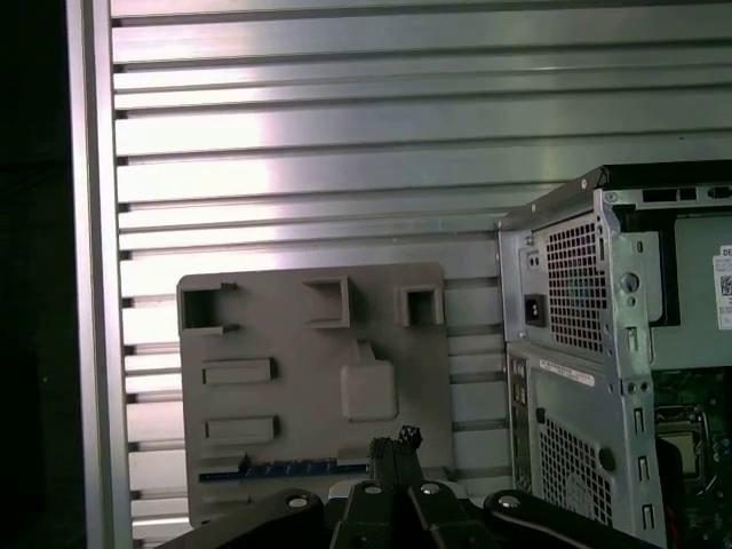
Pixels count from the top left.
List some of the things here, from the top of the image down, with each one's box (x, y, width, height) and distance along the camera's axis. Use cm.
gray plastic fixture board: [177, 263, 277, 262]; 36.9 cm
blue RAM module: [199, 459, 168, 24]; 35.2 cm

